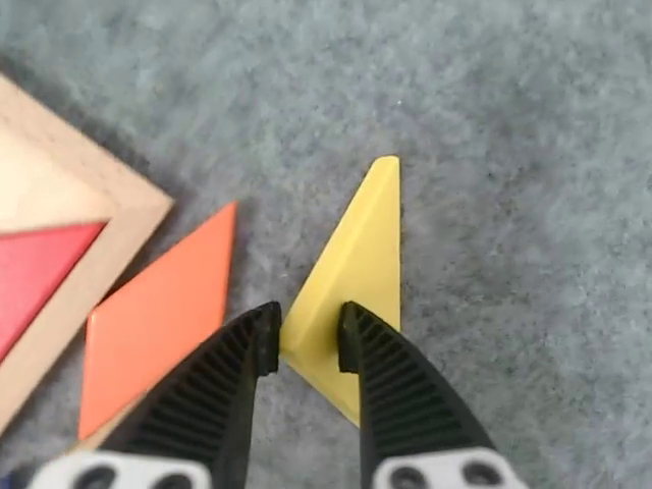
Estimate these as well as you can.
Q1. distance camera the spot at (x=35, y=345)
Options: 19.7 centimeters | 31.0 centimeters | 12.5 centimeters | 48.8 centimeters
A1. 12.5 centimeters

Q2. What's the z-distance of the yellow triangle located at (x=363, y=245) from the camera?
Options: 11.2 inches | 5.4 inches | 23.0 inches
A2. 5.4 inches

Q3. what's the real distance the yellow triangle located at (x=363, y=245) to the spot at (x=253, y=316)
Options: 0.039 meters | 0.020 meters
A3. 0.039 meters

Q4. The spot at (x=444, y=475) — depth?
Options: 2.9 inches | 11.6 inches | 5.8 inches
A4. 2.9 inches

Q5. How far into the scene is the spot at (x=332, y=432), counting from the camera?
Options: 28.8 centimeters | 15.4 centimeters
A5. 15.4 centimeters

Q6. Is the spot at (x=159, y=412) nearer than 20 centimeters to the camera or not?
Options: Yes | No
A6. Yes

